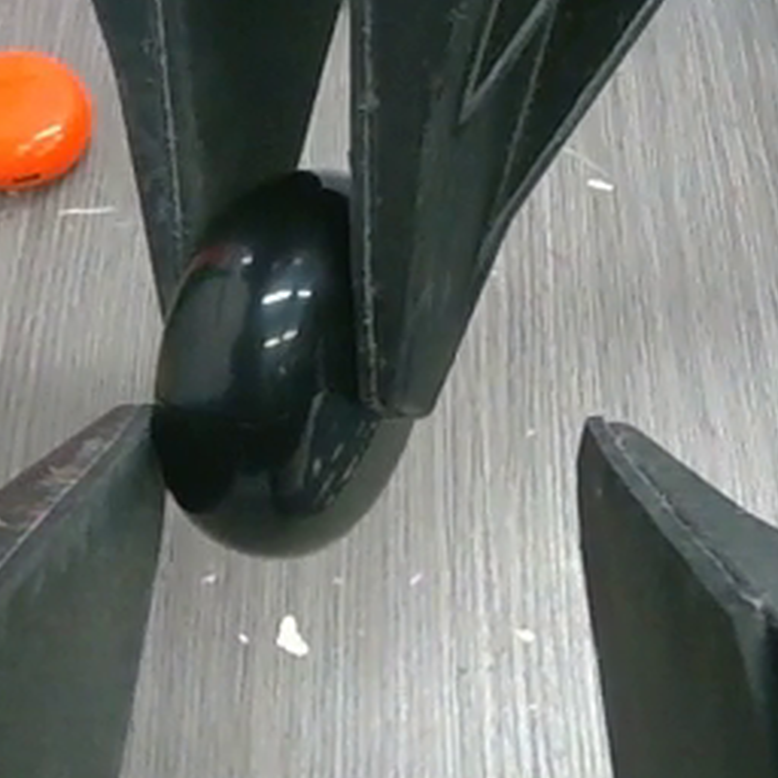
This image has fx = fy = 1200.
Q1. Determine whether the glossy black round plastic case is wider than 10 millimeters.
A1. yes

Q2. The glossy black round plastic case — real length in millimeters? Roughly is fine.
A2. 41 millimeters

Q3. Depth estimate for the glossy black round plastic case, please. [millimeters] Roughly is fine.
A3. 131 millimeters

